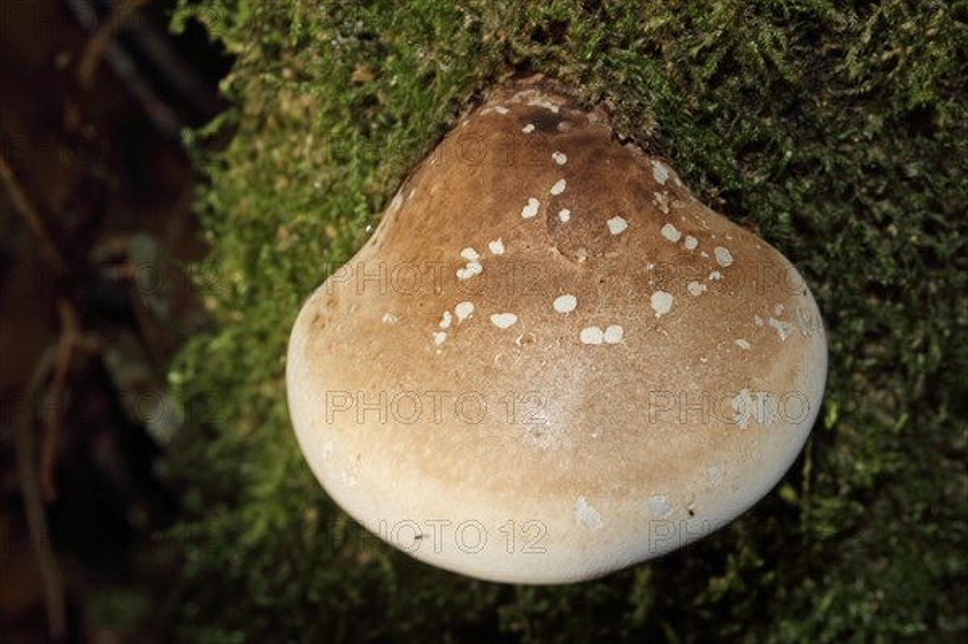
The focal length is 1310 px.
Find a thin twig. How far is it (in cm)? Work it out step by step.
Location: (57, 396)
Edges: (44, 499), (70, 304)
Size in the image = √((70 − 44)² + (499 − 304)²) = 197 px
Real size ≈ 6.3 cm
Depth = focal length × real size / size in the image = 1310 × 6.3 / 197 = 41.9 cm
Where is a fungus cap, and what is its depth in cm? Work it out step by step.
Location: (554, 355)
Edges: (287, 370), (825, 341)
Size in the image = √((825 − 287)² + (370 − 341)²) = 539 px
Real size ≈ 10.3 cm
Depth = focal length × real size / size in the image = 1310 × 10.3 / 539 = 25.0 cm
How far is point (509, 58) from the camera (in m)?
0.280
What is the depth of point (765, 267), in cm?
26.3
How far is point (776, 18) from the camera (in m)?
0.276
